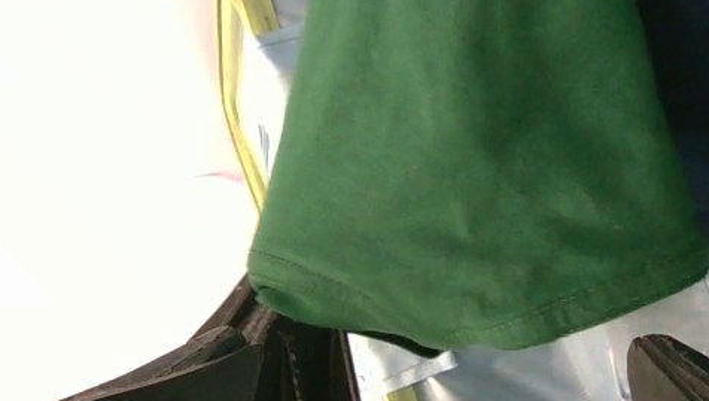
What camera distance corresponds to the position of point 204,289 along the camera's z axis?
3.049 feet

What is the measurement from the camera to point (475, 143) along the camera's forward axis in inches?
6.61

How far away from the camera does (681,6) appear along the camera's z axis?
0.167m

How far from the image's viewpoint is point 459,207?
173mm

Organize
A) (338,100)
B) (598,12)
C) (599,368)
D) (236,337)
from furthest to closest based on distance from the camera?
(599,368) → (338,100) → (598,12) → (236,337)

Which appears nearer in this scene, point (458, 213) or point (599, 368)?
point (458, 213)

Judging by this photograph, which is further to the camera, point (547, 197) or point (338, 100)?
point (338, 100)

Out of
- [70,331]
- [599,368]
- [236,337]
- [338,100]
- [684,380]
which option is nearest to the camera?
[684,380]

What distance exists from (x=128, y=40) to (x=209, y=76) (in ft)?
0.361

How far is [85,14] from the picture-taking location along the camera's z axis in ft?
2.159

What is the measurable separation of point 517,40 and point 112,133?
2.401ft

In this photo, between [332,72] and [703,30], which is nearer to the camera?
[703,30]

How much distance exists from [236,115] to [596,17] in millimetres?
706

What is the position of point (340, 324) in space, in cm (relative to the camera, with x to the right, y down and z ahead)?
(-0.4, 4.1, 21.4)

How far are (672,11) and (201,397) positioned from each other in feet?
0.500

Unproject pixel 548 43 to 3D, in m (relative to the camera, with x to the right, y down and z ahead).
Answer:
(0.049, -0.040, 0.162)

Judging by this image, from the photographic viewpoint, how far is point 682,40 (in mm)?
170

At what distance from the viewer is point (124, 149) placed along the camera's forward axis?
0.853m

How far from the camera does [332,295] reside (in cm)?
20.9

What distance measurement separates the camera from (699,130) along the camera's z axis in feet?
0.591

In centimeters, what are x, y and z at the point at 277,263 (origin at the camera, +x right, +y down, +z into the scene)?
(-2.4, 2.1, 21.8)

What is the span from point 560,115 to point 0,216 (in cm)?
86.5

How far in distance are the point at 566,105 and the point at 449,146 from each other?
0.106ft
